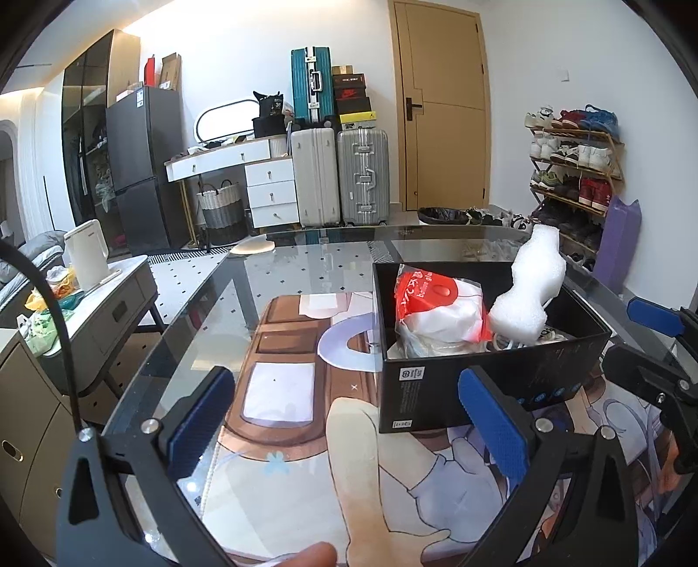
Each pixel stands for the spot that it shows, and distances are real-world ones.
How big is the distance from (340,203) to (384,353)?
1.830m

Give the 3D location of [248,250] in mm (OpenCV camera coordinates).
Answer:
(-195, -79, 501)

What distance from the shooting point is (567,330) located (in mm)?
173

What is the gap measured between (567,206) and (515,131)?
2.959 ft

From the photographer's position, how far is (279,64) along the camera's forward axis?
60.75 inches

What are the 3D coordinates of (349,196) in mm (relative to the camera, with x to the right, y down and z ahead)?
(15, -647, 1779)

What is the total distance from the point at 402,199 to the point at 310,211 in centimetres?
92.1

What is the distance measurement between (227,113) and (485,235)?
217.8 cm

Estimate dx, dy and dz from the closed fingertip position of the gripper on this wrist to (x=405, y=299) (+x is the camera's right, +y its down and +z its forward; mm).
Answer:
(35, -29, 27)

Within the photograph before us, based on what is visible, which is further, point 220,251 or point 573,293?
point 220,251

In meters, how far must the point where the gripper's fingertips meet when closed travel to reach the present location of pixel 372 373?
0.095

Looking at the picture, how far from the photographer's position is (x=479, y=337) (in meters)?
0.137

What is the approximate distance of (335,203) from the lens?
1811 millimetres

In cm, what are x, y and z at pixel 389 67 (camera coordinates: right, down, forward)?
(35.3, -185.9, 165.1)

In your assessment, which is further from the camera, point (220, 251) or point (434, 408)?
point (220, 251)

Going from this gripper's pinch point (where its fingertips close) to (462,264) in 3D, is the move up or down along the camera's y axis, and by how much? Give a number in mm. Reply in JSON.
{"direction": "up", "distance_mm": 58}

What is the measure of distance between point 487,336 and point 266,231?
1977 mm

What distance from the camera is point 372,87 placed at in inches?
69.00

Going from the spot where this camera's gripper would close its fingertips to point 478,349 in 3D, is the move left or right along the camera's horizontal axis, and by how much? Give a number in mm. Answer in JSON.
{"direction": "right", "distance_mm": 75}

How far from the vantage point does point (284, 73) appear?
1589 millimetres

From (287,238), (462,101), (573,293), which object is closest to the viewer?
(573,293)

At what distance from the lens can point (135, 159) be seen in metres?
1.407

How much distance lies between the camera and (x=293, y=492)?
128mm

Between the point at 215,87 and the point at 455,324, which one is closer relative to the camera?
the point at 455,324

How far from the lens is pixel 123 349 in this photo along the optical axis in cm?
88.6

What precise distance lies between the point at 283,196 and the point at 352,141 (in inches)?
24.24

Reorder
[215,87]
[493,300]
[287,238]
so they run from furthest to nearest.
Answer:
1. [215,87]
2. [287,238]
3. [493,300]
